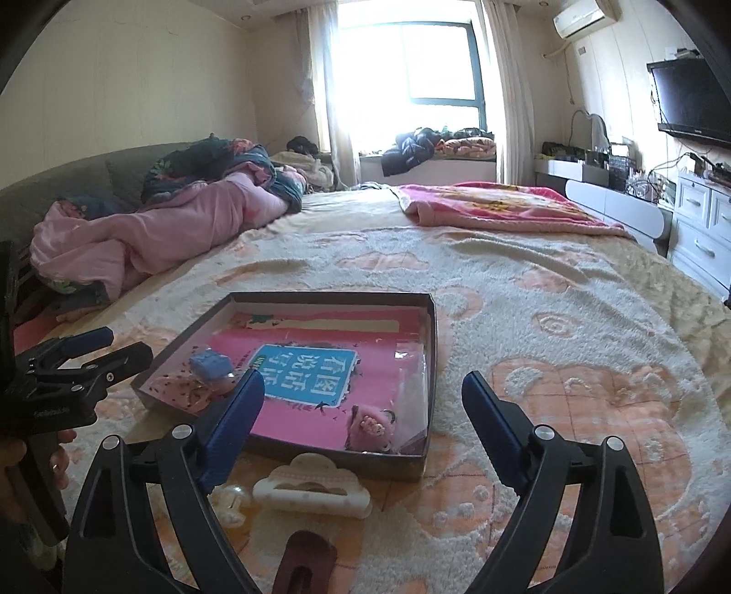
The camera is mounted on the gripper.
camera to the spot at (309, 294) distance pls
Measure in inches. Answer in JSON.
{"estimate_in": 15.2}
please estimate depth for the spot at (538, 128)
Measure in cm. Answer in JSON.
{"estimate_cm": 203.8}
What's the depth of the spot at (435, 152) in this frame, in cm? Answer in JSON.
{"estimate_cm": 247.2}
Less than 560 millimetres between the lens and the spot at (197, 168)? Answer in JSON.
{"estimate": false}
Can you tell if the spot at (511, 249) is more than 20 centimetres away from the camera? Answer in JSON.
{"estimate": true}
